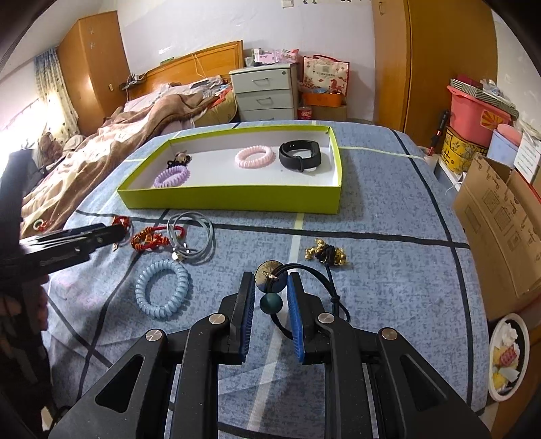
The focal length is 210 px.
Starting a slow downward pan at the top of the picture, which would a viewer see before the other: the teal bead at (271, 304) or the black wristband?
the black wristband
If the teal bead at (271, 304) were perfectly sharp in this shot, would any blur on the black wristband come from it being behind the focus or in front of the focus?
behind the focus
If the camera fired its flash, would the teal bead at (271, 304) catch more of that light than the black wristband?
yes
